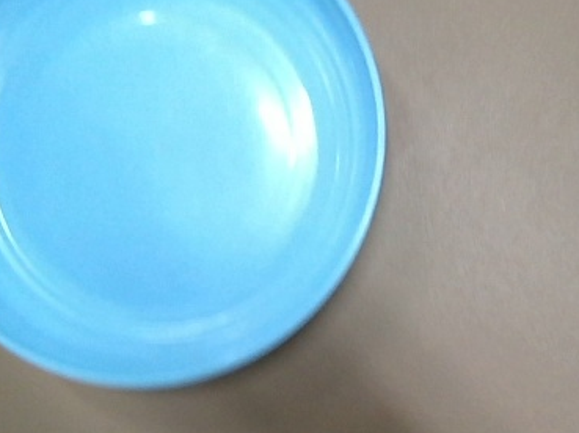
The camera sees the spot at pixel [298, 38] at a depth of 26cm.
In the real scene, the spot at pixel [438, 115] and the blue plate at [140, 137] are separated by 13cm, point to point.
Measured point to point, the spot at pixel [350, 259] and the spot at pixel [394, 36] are 10cm apart.
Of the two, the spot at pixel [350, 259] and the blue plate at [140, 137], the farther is the blue plate at [140, 137].
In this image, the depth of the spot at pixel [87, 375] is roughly 24cm.
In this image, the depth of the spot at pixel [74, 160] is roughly 28cm.
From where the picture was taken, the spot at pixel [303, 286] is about 24cm away.
